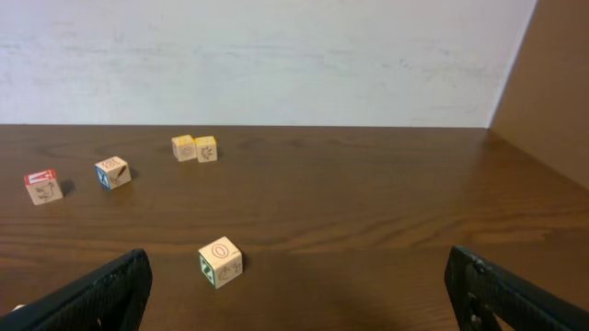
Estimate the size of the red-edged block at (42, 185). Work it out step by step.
True size ≈ 3.7 cm
Edge pixels: (38, 172), (47, 201)
Apparent size = √((47 - 38)² + (201 - 172)²) = 30 px
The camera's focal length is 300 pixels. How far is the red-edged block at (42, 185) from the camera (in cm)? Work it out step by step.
Depth = focal length · true size / apparent size = 300 · 3.7 / 30 = 37.0 cm
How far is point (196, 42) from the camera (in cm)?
51.5
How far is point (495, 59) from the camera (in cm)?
59.2
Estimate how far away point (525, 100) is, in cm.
58.0
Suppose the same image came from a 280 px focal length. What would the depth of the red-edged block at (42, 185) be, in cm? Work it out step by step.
Depth = focal length · true size / apparent size = 280 · 3.7 / 30 = 34.5 cm
